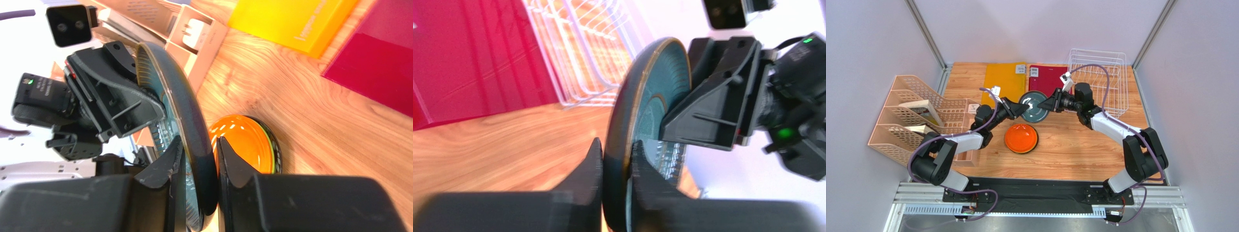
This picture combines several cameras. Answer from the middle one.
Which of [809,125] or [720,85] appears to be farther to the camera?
[809,125]

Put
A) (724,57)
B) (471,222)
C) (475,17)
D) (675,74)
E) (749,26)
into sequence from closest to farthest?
(471,222), (675,74), (724,57), (749,26), (475,17)

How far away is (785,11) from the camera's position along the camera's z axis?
63.1cm

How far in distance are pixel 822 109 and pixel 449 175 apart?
388 mm

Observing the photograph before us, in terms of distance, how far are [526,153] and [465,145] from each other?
75mm

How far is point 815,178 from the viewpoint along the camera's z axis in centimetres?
28.9

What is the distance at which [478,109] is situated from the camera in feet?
0.954

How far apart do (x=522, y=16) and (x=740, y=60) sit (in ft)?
1.231

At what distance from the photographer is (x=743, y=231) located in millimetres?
31

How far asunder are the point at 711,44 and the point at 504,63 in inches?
10.82

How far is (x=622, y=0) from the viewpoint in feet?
2.661

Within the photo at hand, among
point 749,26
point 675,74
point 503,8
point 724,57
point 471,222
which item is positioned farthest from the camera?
point 503,8

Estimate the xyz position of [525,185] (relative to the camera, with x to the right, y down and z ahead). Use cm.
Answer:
(-11.4, 8.4, 30.5)

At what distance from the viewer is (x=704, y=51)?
0.781 feet

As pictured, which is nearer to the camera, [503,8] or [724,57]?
[724,57]

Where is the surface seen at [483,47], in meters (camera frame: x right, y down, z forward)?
(-0.182, -0.092, 0.333)

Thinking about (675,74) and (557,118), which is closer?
(675,74)

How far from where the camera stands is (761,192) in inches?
28.55

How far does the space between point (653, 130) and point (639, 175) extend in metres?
0.092

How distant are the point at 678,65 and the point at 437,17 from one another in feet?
0.965

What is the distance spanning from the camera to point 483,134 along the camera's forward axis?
0.946 ft

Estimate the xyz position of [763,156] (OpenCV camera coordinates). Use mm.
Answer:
(402, 114, 704)

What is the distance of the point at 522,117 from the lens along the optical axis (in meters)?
0.345
